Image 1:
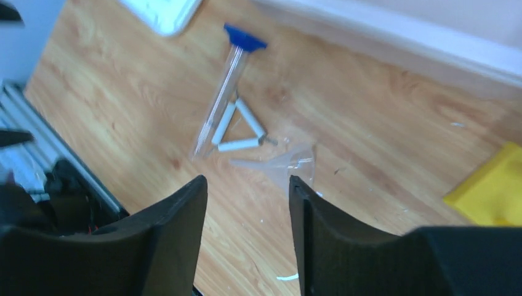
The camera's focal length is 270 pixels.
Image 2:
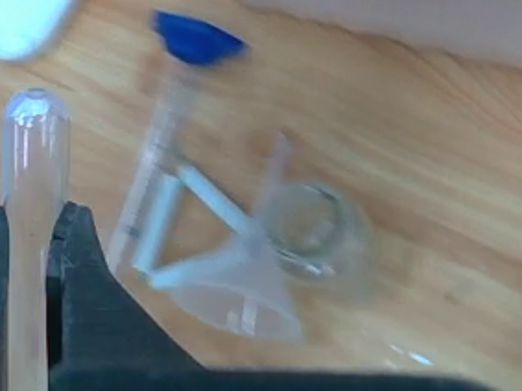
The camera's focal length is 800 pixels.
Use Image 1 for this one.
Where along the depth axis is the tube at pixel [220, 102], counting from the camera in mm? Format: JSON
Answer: {"estimate_mm": 339}
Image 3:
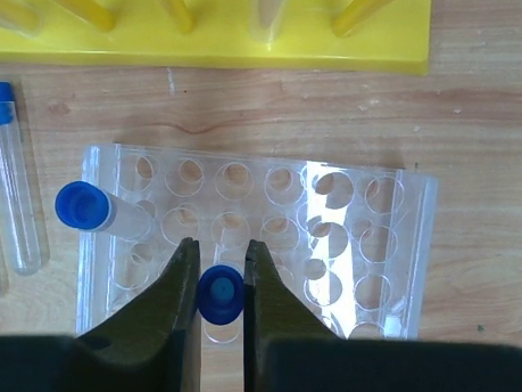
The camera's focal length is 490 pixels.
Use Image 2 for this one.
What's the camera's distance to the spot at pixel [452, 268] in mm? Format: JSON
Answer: {"estimate_mm": 400}
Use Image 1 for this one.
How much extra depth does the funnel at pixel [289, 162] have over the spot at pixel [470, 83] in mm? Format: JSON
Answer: {"estimate_mm": 102}
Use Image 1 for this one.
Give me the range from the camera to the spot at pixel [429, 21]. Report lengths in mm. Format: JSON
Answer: {"estimate_mm": 258}
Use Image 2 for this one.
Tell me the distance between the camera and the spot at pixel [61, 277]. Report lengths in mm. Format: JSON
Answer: {"estimate_mm": 104}
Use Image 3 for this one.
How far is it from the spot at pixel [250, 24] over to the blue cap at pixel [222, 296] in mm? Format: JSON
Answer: {"estimate_mm": 104}
